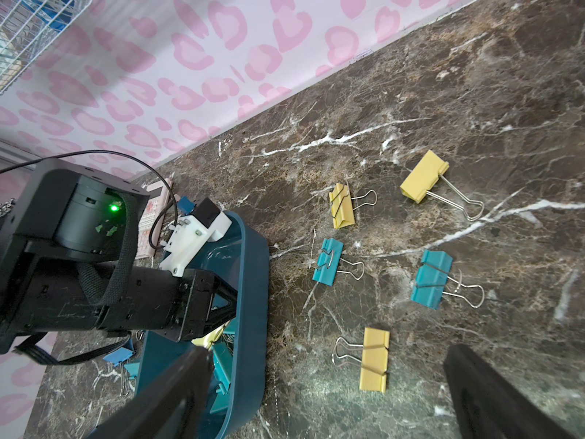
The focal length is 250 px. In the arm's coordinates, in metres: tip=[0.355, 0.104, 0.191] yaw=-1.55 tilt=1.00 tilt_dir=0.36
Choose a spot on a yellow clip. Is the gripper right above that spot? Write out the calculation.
Yellow clip: at (433, 167)
Going straight down, the gripper lands at: (411, 353)
Gap right in the image ~ 0.053 m
Gap up in the image ~ 0.173 m
Image right, in the arm's axes = (cos(yaw), sin(yaw)) = (cos(-1.55), sin(-1.55)) = (0.021, -1.000)
Image up, in the arm's axes = (-sin(yaw), cos(yaw)) = (1.000, 0.021)
Move = gap right * image right + gap up * image up = 0.053 * (0.021, -1.000) + 0.173 * (1.000, 0.021) = (0.174, -0.049) m
New position = tip + move = (0.355, 0.104) + (0.174, -0.049) = (0.529, 0.055) m
Length of the move = sqrt(0.174**2 + (-0.049)**2) = 0.181 m
Lined up (within 0.02 m)? 0.181 >= 0.02, so no
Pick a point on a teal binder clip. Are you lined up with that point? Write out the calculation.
Teal binder clip: at (433, 273)
Going straight down, the gripper lands at: (411, 353)
Gap right in the image ~ 0.033 m
Gap up in the image ~ 0.064 m
Image right, in the arm's axes = (cos(yaw), sin(yaw)) = (cos(-1.55), sin(-1.55)) = (0.021, -1.000)
Image up, in the arm's axes = (-sin(yaw), cos(yaw)) = (1.000, 0.021)
Move = gap right * image right + gap up * image up = 0.033 * (0.021, -1.000) + 0.064 * (1.000, 0.021) = (0.065, -0.032) m
New position = tip + move = (0.355, 0.104) + (0.065, -0.032) = (0.420, 0.072) m
Length of the move = sqrt(0.065**2 + (-0.032)**2) = 0.072 m
Lined up (within 0.02 m)? 0.072 >= 0.02, so no
